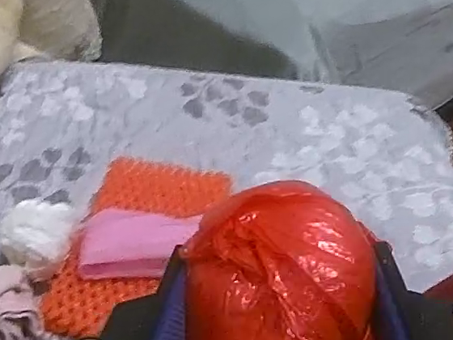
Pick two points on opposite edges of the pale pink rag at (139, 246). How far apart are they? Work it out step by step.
Real size: about 3.9 cm
Edge pixels: (139, 211), (139, 277)
Size in pixels = 277 - 211 = 66 px
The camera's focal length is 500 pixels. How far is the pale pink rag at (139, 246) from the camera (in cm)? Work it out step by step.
Depth = focal length * real size / size in pixels = 500 * 3.9 / 66 = 29.5 cm
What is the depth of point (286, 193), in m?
0.114
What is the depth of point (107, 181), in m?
0.337
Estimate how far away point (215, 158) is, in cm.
40.2
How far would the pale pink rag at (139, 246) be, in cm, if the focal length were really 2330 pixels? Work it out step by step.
Depth = focal length * real size / size in pixels = 2330 * 3.9 / 66 = 137.7 cm
